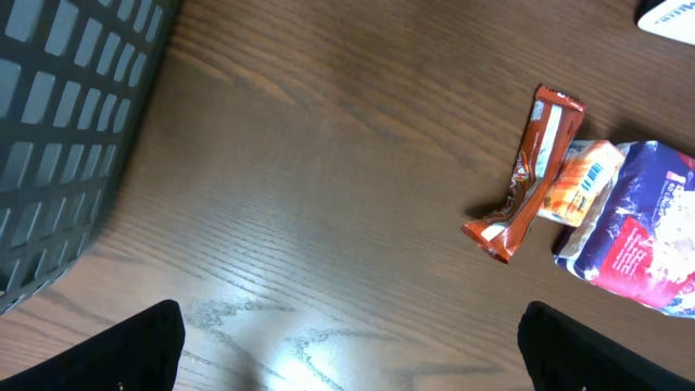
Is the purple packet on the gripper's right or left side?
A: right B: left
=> A: right
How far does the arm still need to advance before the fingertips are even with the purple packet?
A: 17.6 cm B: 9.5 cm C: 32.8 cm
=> A: 17.6 cm
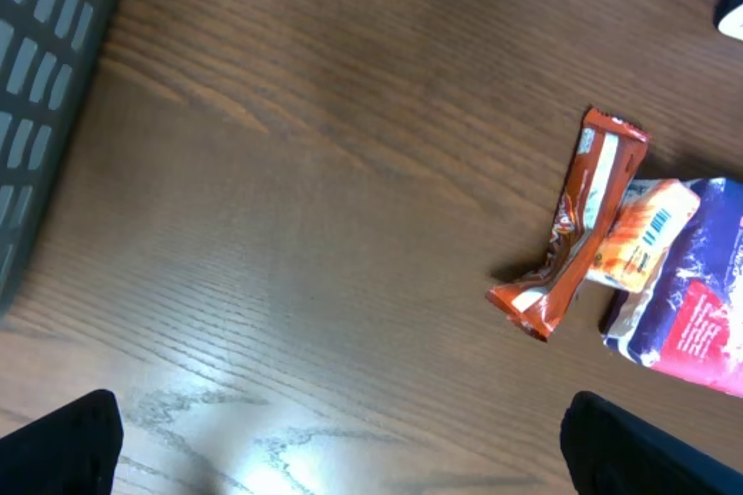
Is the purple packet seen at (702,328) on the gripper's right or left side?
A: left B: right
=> B: right
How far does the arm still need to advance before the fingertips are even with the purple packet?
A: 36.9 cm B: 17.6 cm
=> B: 17.6 cm
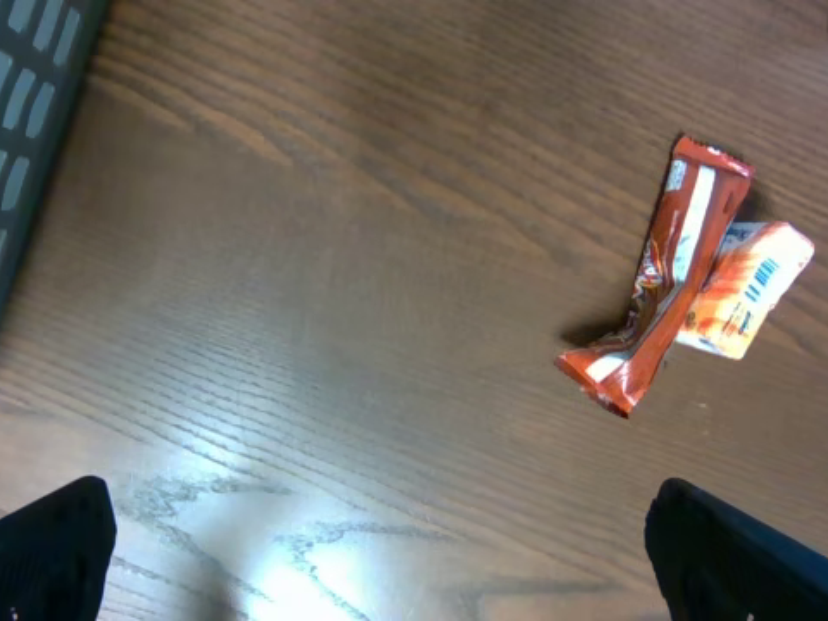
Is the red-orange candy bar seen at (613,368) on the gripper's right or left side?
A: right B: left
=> A: right
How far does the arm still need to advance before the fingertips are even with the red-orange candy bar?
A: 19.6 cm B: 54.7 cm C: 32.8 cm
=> A: 19.6 cm
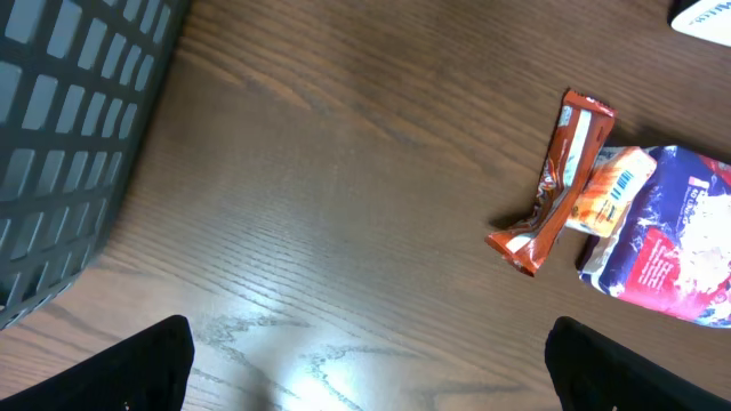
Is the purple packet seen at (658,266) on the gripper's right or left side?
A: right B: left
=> A: right
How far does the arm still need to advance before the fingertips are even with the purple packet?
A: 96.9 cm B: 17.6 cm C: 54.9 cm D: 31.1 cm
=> B: 17.6 cm
